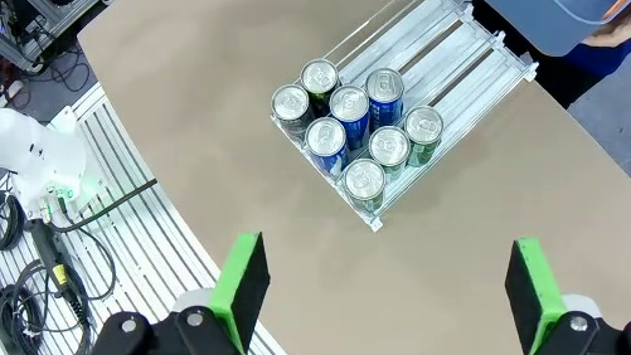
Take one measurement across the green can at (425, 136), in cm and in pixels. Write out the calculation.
True span ≈ 4.2 cm
Edges: (408, 136), (441, 136)
Span in pixels = 441 − 408 = 33 px
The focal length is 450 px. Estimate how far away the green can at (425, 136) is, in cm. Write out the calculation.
Depth = focal length × true span / span in pixels = 450 × 4.2 / 33 = 57.3 cm
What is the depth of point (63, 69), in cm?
171.7
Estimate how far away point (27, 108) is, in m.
1.649
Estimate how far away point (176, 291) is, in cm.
76.3
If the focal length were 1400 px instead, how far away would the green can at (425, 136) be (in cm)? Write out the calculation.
Depth = focal length × true span / span in pixels = 1400 × 4.2 / 33 = 178.2 cm
